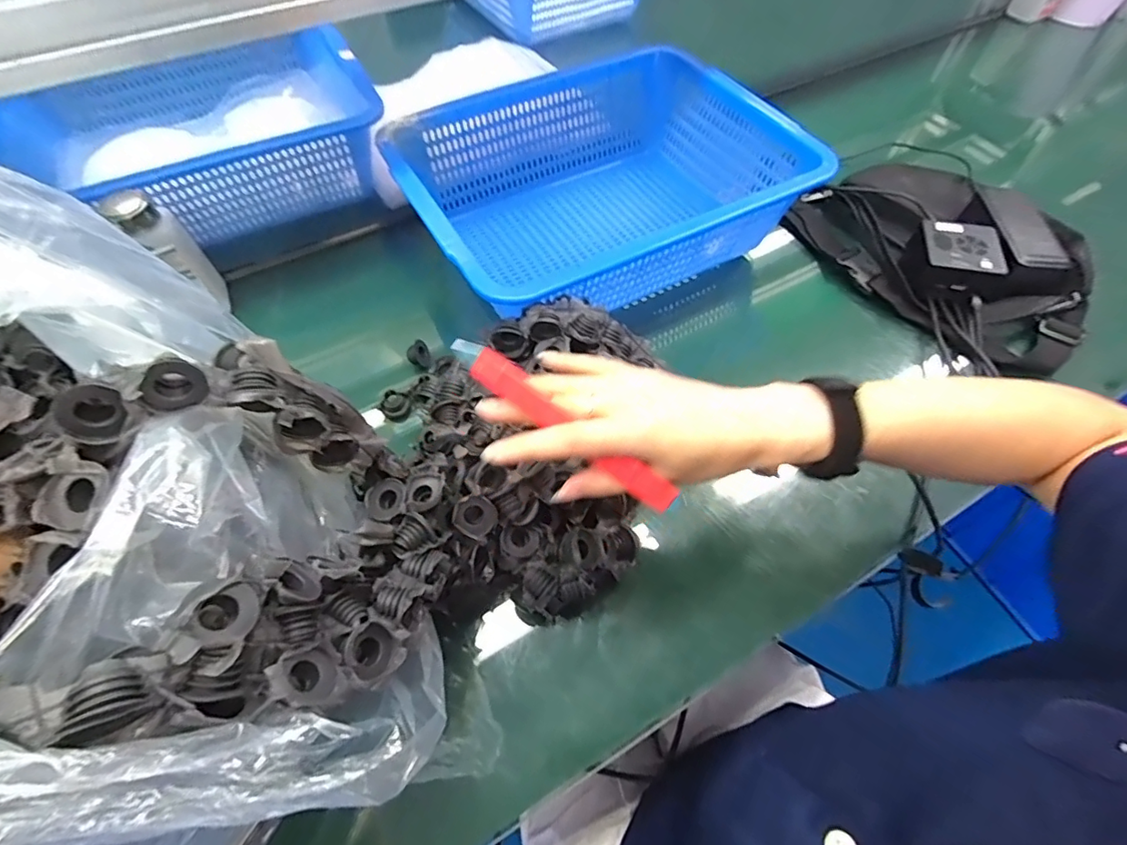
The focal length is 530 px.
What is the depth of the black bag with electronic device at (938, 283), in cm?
59.4
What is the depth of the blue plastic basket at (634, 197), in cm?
58.4
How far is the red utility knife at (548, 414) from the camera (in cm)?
29.6
